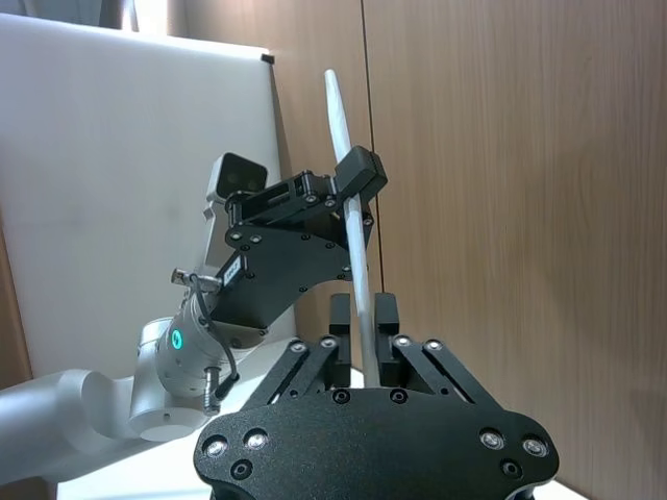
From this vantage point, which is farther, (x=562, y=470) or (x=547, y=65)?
(x=562, y=470)

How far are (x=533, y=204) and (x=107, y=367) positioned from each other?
0.781 metres

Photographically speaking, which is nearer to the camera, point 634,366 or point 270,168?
point 634,366

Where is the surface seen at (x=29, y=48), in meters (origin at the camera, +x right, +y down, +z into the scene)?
(-0.494, -0.326, 0.656)

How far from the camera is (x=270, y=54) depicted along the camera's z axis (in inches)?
34.53

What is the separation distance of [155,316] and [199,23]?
89.7 centimetres

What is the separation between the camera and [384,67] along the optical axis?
1.955ft

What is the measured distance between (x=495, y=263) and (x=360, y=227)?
0.357 meters

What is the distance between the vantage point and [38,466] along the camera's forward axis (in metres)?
0.316

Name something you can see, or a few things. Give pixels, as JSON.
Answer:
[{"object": "green ring", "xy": [177, 338]}]

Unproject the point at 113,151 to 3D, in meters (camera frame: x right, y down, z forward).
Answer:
(-0.405, -0.179, 0.740)

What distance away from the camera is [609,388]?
1.341 ft

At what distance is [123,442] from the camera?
347mm

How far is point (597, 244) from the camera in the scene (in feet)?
1.297

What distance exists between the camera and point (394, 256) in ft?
2.135

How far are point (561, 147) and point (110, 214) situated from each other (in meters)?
0.727

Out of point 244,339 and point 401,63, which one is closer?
point 244,339

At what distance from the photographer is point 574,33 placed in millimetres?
377
